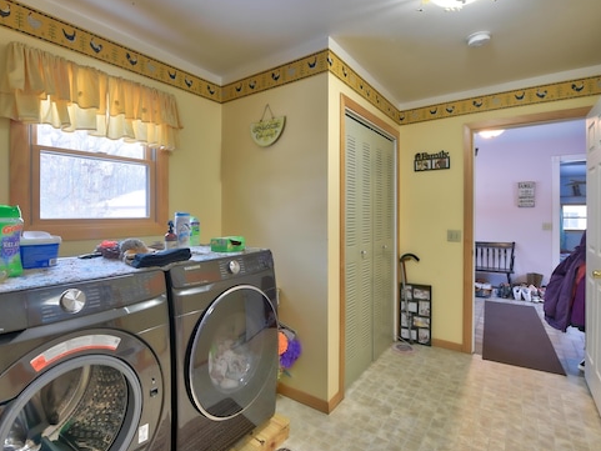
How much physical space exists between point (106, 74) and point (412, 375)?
118 inches

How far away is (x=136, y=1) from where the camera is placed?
1.60 m

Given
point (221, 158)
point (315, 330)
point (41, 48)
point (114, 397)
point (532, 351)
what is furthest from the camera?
point (532, 351)

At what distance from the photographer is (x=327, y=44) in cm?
205

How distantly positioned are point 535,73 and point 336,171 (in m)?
1.88

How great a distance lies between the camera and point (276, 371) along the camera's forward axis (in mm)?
1767

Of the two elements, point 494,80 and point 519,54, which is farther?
point 494,80

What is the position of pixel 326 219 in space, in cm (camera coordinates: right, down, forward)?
(15, -4, 209)

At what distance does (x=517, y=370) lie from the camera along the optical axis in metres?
2.82

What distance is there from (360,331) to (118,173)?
6.88 feet

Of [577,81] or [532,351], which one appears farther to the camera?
[532,351]

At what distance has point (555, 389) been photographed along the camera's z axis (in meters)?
2.54

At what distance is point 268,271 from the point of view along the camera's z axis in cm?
169

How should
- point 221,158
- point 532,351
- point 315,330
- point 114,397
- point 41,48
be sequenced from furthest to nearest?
point 532,351
point 221,158
point 315,330
point 41,48
point 114,397

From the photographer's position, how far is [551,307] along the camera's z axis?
10.2 ft

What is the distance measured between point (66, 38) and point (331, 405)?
2678 mm

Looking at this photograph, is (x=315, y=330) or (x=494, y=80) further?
(x=494, y=80)

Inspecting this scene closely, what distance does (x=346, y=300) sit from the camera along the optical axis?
2.42 metres

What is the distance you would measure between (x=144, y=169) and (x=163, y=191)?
0.19 meters

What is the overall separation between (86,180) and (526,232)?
19.9ft

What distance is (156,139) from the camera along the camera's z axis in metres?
2.04

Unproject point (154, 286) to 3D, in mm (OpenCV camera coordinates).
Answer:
(-542, 224, 1153)

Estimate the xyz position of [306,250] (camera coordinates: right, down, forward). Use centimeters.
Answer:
(3, 16, 217)
